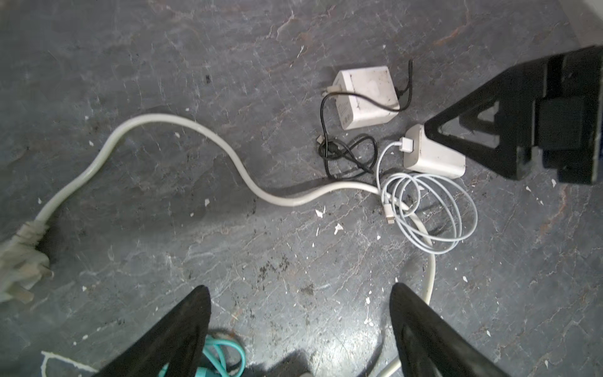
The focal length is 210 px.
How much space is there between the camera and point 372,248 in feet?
0.733

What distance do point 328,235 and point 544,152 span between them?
6.47 inches

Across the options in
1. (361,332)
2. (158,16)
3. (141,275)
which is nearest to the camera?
(141,275)

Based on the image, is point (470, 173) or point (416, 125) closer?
point (416, 125)

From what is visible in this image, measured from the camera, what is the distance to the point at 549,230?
0.886ft

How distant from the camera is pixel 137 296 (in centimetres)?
17.8

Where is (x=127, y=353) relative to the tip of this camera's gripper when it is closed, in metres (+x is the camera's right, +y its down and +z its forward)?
(-0.045, -0.008, -0.038)

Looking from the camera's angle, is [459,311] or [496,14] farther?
[496,14]

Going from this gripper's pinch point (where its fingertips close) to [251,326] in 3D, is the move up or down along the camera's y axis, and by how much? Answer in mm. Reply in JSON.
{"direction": "down", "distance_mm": 74}

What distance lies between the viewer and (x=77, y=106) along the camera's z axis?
197 mm

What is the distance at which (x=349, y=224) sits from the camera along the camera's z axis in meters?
0.224

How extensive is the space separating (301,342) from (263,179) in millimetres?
148

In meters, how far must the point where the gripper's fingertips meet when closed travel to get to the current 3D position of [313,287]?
0.122

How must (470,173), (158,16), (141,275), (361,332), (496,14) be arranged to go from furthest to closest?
(496,14) > (470,173) > (158,16) > (361,332) > (141,275)

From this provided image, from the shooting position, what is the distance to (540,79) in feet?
0.383

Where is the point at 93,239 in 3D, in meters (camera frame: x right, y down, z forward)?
(-0.178, 0.049, 0.180)

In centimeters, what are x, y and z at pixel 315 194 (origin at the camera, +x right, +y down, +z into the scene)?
(1.4, 1.5, 20.7)

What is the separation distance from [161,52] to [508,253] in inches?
17.62

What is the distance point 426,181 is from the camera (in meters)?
0.249

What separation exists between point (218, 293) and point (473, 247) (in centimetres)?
28.2

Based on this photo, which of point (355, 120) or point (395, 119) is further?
point (395, 119)

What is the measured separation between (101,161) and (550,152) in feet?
1.090

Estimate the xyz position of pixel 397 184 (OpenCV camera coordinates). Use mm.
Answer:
(108, 6, 236)

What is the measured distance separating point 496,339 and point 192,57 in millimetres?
436

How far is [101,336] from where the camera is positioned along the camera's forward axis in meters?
0.169

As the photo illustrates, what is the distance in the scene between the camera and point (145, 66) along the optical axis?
21.5 centimetres

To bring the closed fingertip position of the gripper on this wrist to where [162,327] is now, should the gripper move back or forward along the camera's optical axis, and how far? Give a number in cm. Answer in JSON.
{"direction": "back", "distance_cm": 2.4}
